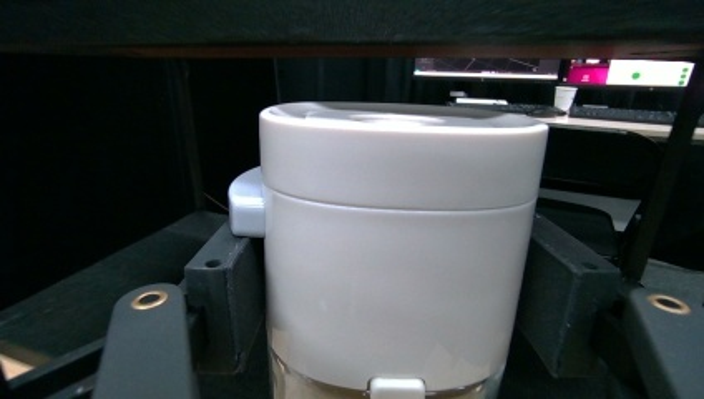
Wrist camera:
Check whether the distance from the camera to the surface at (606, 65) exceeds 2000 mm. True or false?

false

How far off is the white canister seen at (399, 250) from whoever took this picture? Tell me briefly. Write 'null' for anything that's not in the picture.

The distance between the lens and the white canister seen at (399, 250) is 61 mm.

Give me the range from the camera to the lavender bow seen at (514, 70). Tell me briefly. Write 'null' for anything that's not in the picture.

null

